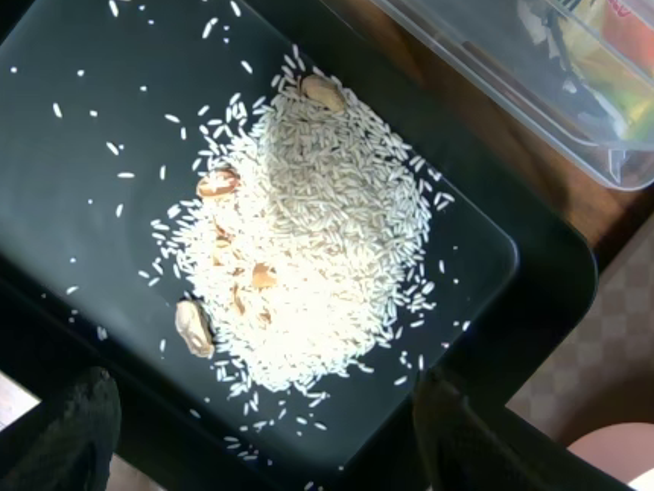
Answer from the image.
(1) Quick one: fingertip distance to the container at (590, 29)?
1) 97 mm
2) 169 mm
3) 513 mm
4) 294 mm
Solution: 2)
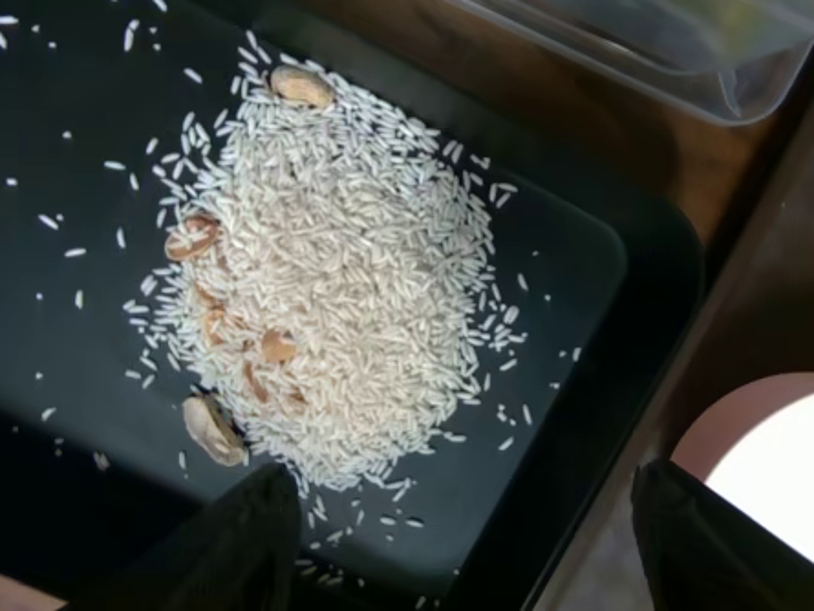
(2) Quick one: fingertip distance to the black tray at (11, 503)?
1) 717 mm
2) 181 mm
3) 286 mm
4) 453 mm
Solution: 2)
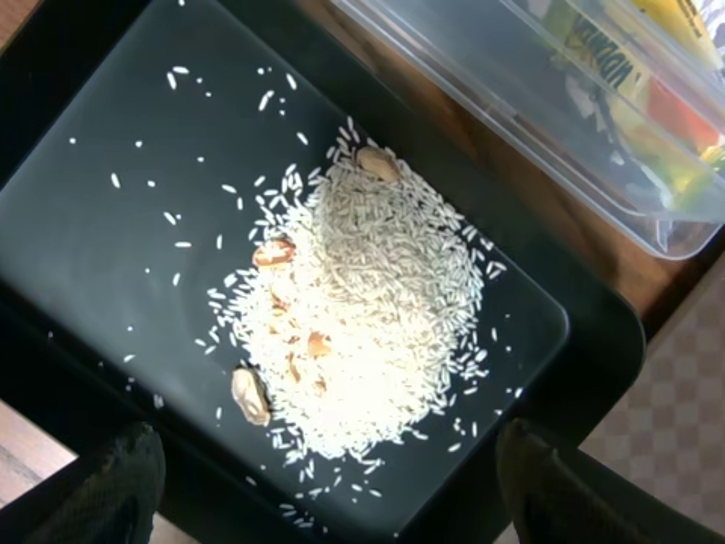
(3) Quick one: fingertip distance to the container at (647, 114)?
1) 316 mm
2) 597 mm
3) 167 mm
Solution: 3)
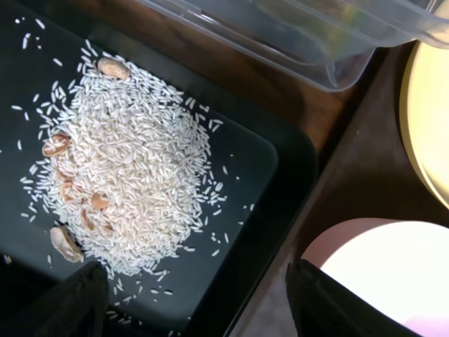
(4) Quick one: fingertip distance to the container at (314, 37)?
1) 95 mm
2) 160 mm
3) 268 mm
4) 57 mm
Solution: 2)
